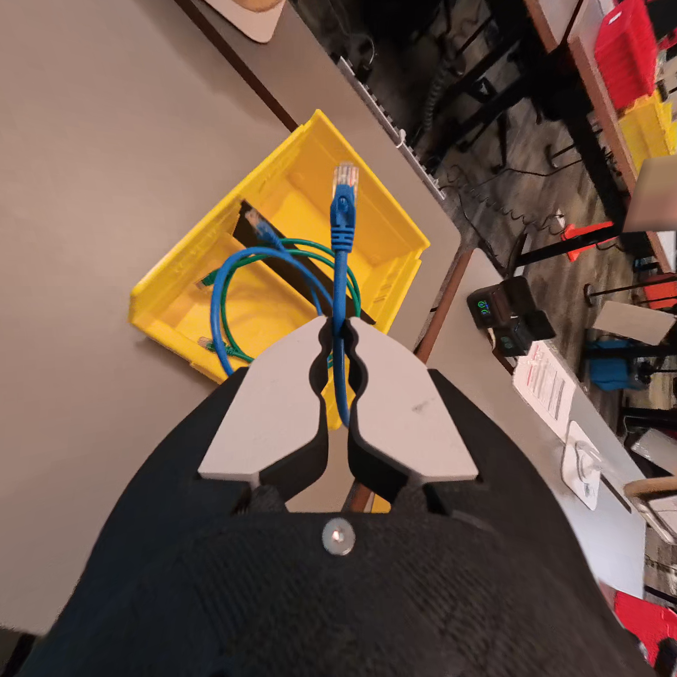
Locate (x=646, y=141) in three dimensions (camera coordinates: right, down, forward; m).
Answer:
(1.255, -0.804, 1.158)

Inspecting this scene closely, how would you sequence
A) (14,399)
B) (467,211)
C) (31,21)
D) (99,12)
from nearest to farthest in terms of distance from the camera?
(14,399), (31,21), (99,12), (467,211)

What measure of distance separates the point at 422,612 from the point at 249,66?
55.8 centimetres

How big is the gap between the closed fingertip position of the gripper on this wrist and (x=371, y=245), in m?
0.322

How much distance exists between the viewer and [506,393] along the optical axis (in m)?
0.619

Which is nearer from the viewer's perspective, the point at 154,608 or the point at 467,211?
the point at 154,608

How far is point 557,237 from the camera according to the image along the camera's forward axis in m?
2.645

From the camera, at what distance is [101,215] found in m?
0.285

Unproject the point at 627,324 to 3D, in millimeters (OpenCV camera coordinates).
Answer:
(2470, -119, 2425)

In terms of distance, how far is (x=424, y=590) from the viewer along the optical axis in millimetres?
44

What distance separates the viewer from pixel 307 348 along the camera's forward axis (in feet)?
0.342

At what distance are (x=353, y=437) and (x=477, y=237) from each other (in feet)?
7.266

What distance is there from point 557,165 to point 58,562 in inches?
158.52

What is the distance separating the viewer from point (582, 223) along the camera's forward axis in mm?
3032

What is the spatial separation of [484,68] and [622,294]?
354.6 cm

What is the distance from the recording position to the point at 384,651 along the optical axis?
0.126ft

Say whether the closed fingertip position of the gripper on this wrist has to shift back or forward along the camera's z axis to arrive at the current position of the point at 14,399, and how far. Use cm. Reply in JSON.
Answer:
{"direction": "forward", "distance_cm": 9.4}

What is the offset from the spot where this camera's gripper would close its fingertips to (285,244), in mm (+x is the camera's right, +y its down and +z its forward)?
(-58, -93, 163)

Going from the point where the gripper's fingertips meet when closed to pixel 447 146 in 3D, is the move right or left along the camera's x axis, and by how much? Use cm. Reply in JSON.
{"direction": "right", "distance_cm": 65.9}

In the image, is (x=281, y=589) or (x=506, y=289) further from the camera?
(x=506, y=289)

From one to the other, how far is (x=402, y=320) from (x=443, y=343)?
9.5 centimetres

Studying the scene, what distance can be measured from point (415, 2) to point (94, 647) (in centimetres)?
235.8

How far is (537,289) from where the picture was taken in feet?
7.661

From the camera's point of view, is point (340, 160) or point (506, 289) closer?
point (340, 160)

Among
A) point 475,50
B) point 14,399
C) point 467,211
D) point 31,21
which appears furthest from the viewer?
point 475,50

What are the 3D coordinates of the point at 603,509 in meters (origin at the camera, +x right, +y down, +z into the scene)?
(0.758, 0.490, 0.814)

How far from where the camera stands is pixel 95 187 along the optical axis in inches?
11.20
